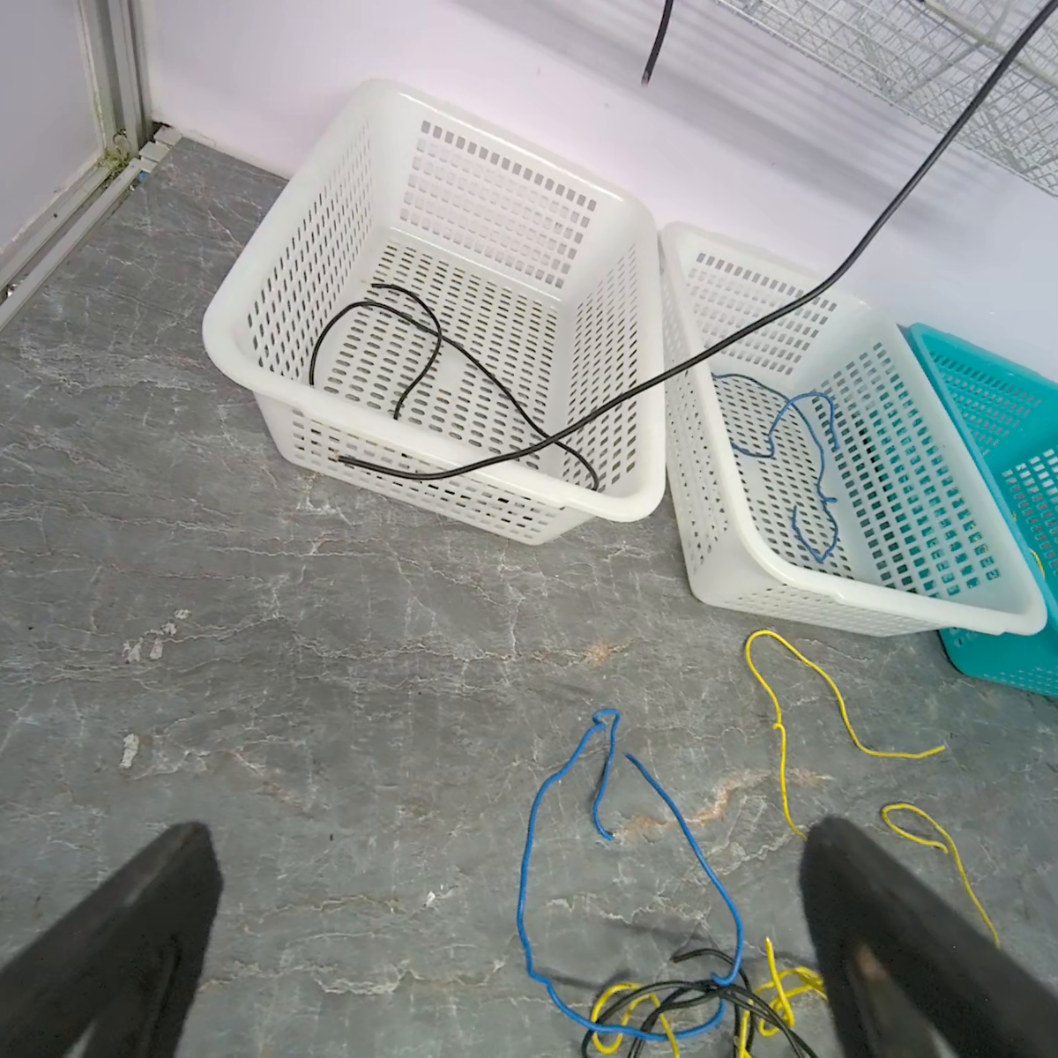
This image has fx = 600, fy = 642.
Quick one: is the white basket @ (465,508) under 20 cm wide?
No

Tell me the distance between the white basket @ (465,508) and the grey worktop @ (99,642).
In the real scene, the white basket @ (465,508) and the grey worktop @ (99,642) are separated by 8.4 in, point to point.

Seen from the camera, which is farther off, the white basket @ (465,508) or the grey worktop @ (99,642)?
Depth comparison of the white basket @ (465,508) and the grey worktop @ (99,642): the farther is the white basket.

